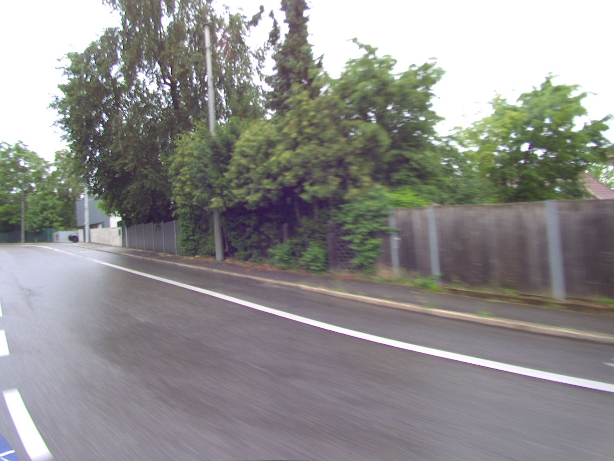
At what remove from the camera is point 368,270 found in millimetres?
10217

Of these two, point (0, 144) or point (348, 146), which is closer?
point (348, 146)

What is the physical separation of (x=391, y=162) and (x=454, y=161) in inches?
133

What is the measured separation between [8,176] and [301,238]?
60.3 meters

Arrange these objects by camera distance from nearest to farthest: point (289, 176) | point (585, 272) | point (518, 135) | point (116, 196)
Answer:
point (585, 272) → point (289, 176) → point (518, 135) → point (116, 196)

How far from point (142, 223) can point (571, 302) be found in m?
22.8

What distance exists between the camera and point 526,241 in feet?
25.4

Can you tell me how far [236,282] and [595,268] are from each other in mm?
8242

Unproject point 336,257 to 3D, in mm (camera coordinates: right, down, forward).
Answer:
(850, 754, 11168)

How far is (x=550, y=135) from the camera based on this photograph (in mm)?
15327

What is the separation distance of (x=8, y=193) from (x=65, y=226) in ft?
29.3

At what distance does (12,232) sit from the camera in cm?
5452

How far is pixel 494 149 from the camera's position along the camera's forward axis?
14247 mm

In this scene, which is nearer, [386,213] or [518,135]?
[386,213]

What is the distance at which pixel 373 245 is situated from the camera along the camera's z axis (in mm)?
9949

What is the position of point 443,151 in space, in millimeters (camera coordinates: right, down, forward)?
(4325, -2434, 12514)

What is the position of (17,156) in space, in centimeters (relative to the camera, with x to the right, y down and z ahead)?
(-4151, -1036, 5205)

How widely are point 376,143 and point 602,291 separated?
5.80m

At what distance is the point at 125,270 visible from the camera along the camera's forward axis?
14682 millimetres

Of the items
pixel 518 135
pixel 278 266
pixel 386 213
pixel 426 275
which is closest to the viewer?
pixel 426 275

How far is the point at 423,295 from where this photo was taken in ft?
26.9

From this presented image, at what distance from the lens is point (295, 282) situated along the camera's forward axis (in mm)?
10180
